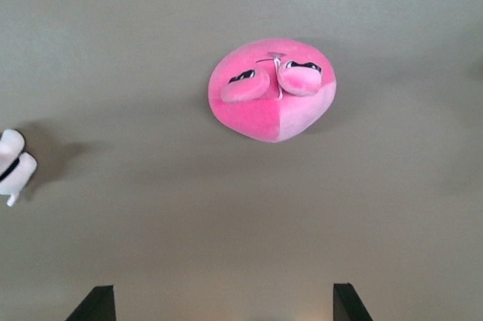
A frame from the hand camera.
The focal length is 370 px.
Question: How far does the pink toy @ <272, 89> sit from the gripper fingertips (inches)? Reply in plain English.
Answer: The straight-line distance between the gripper tips and the pink toy @ <272, 89> is 13.1 inches.

